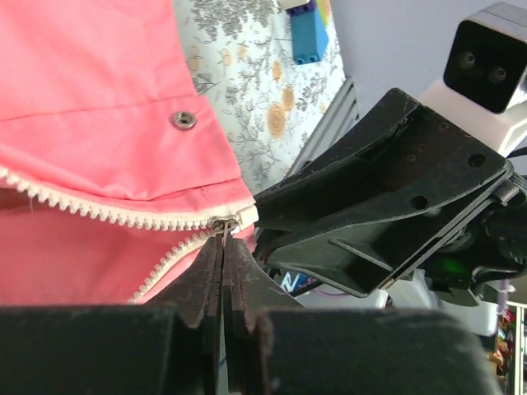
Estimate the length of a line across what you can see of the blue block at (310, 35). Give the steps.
Actual size: about 4.3 cm
Edges: (291, 39), (327, 33)
Size in the image = sqrt((327 - 291)^2 + (39 - 33)^2) = 36 px
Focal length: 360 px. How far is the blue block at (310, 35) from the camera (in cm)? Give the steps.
Distance = focal length * actual size / size in the image = 360 * 4.3 / 36 = 43.0 cm
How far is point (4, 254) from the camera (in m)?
0.15
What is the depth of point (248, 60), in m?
0.35
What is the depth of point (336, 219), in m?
0.17
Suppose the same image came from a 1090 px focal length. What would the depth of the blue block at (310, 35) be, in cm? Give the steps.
Distance = focal length * actual size / size in the image = 1090 * 4.3 / 36 = 130.2 cm
